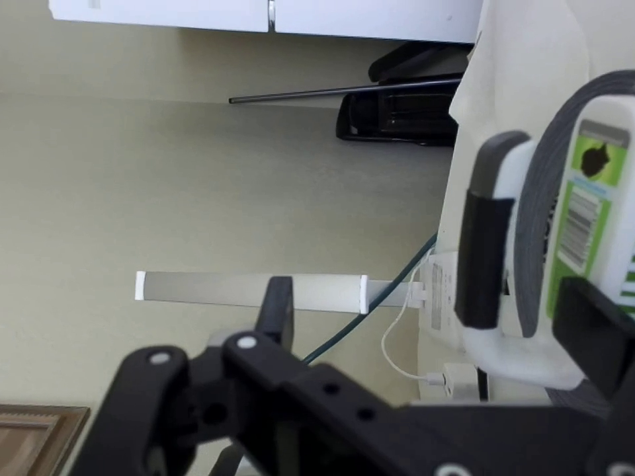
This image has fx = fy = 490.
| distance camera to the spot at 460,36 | 1.0 m. |
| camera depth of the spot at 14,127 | 1.7 m. |
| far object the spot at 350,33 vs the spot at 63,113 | The spot at 63,113. |
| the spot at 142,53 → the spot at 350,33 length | 1.1 m. |
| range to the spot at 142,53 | 1.9 m. |
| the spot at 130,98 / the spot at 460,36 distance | 1.4 m. |
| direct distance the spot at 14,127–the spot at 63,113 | 0.2 m. |
